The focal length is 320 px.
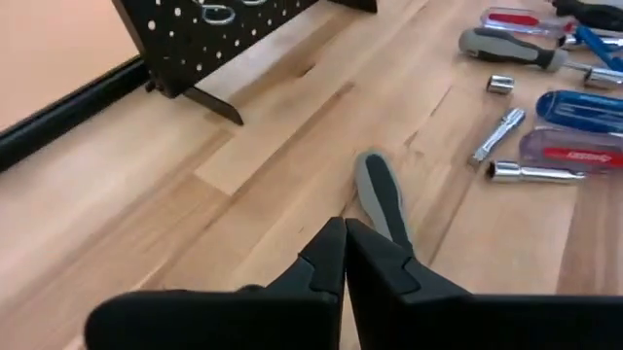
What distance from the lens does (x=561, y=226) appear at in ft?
0.723

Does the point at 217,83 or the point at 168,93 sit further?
the point at 217,83

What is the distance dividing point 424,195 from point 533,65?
0.224m

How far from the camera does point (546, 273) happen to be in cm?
20.0

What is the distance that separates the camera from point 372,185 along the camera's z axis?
0.218 m

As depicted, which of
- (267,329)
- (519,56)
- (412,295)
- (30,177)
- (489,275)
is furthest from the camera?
(519,56)

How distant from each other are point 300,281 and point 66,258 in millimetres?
233

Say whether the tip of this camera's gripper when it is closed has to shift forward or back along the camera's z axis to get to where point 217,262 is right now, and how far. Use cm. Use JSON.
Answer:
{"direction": "forward", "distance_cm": 10.3}

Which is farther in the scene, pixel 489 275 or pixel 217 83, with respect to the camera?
pixel 217 83

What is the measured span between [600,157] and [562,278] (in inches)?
3.93

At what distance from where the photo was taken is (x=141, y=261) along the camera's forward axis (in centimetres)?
21.5

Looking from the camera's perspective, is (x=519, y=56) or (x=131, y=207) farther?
(x=519, y=56)

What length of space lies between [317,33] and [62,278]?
1.164 ft

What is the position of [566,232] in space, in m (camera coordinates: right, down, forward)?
(0.175, 0.038, 0.217)

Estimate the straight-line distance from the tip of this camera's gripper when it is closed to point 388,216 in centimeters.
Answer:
10.5

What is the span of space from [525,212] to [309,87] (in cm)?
22.3

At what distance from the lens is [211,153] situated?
0.276 m

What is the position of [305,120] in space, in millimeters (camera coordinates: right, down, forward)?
(-9, -55, 297)

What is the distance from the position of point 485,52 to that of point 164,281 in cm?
36.7

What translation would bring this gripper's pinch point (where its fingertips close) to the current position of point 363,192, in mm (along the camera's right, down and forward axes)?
(24, -9, 112)

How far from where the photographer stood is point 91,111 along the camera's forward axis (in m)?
0.309

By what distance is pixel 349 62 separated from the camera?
0.352m

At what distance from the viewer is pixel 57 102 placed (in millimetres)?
297

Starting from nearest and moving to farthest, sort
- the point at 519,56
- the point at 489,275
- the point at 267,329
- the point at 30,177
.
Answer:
the point at 267,329 → the point at 489,275 → the point at 30,177 → the point at 519,56

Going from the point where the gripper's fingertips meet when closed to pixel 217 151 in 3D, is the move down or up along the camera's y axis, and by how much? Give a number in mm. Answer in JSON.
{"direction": "up", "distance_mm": 43}

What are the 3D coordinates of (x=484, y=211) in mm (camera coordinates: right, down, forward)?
(125, 24, 230)

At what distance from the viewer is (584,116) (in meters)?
0.255
